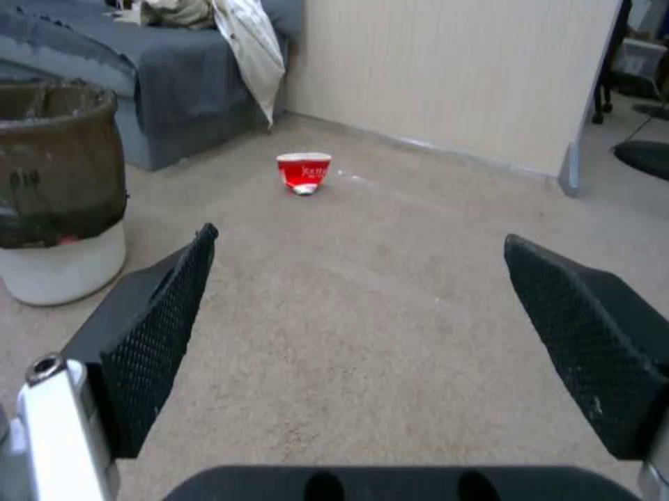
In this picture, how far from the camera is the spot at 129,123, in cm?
Measured from the camera, the spot at 129,123 is 101.3 centimeters away.

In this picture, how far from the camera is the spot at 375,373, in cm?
Measured from the camera, the spot at 375,373 is 54.4 centimeters away.

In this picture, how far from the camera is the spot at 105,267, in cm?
Measured from the camera, the spot at 105,267 is 65.5 centimeters away.

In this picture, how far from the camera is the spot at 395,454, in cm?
Measured from the camera, the spot at 395,454 is 44.7 centimeters away.

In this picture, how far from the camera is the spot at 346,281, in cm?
Measured from the camera, the spot at 346,281 is 72.2 centimeters away.

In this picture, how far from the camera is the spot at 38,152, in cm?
Measured from the camera, the spot at 38,152 is 51.2 centimeters away.

